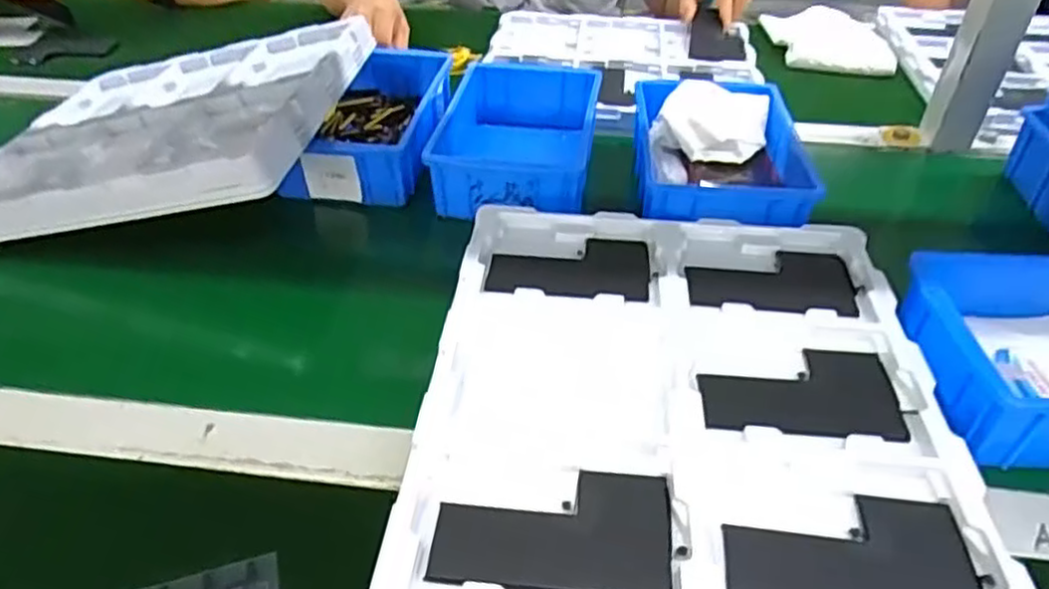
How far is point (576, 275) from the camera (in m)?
0.467
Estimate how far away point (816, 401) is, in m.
0.383
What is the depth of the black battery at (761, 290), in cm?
46.3
